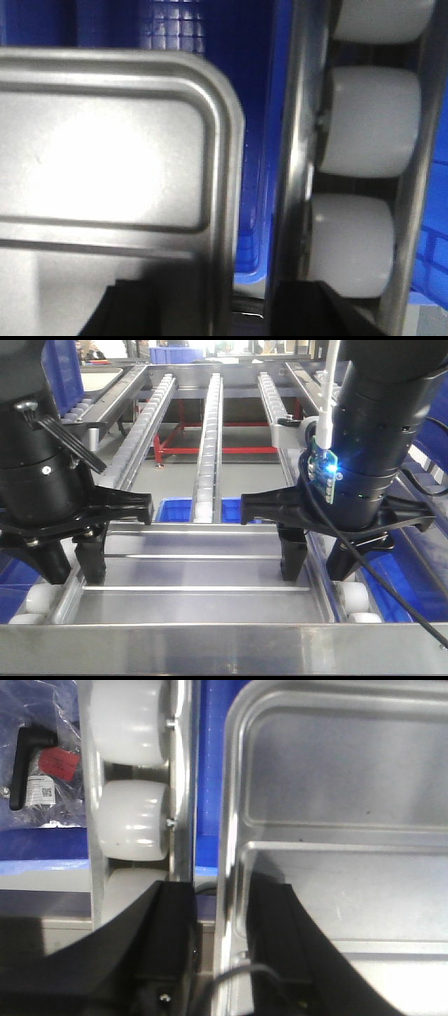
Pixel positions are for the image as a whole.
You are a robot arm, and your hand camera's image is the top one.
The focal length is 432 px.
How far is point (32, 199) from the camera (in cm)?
12.6
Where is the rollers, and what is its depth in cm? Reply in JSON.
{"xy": [356, 245], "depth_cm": 12.9}
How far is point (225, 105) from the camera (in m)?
0.109
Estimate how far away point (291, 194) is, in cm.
13.9
